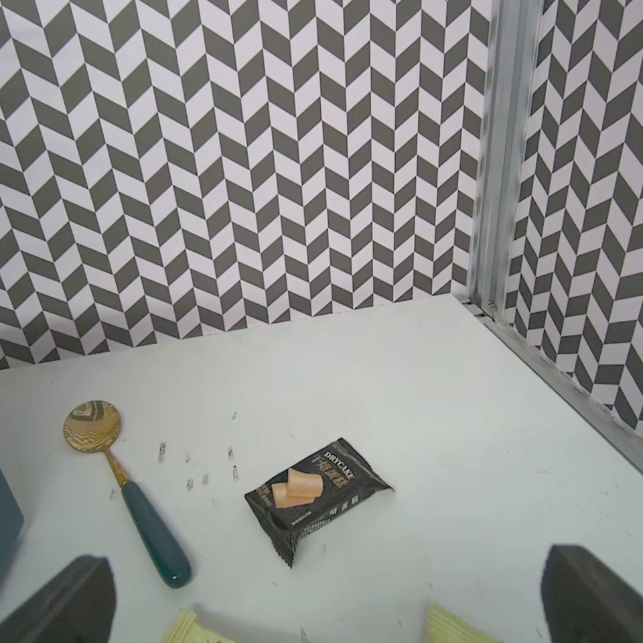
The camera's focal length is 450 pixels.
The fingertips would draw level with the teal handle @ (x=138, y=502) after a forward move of 144 mm.
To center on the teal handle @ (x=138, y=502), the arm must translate left.
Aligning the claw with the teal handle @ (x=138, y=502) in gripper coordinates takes 97 mm to the left and 152 mm down.
